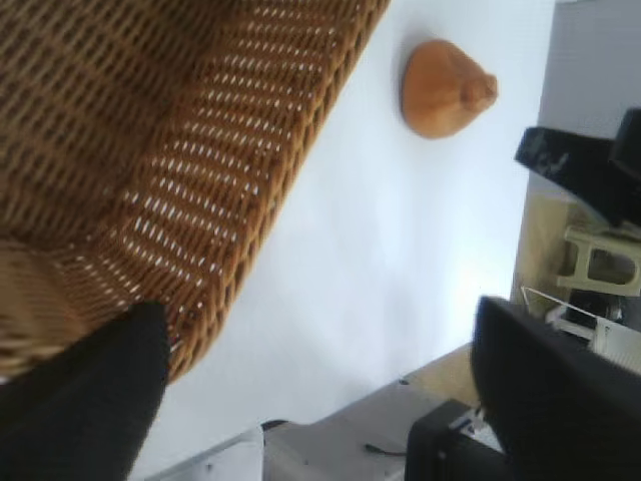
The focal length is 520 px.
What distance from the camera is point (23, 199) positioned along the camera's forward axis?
23.3 cm

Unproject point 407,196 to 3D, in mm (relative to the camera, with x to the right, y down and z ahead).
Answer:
(77, -29, 490)

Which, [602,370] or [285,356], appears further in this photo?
[285,356]

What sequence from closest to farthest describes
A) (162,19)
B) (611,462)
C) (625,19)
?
(611,462)
(162,19)
(625,19)

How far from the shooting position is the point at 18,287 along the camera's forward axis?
202 millimetres

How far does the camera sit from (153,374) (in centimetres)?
11.5

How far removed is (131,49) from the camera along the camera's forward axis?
254 mm

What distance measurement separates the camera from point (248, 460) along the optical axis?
415 millimetres

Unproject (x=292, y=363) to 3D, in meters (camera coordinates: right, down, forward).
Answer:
(-0.027, 0.111, 0.424)

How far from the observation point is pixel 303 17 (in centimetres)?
28.0

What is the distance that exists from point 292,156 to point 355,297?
0.803ft

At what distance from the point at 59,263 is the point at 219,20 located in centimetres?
15.3

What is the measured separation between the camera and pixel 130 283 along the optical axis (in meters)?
0.236

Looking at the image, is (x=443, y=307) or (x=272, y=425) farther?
(x=443, y=307)

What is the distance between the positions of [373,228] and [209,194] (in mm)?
237

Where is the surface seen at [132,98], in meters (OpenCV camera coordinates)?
(-0.096, -0.064, 0.259)

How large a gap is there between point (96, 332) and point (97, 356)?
0.035 feet

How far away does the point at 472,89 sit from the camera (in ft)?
1.428

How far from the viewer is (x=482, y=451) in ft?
1.739

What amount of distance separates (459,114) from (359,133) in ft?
0.309

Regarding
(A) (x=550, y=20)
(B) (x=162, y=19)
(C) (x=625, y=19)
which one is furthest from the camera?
(C) (x=625, y=19)

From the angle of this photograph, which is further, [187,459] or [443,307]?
[443,307]

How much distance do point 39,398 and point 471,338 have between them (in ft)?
2.081
